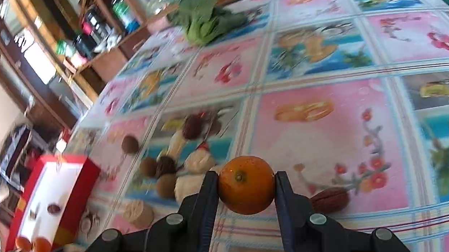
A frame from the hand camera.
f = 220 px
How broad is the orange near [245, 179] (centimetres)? 2.8cm.
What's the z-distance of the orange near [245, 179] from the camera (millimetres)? 104mm.
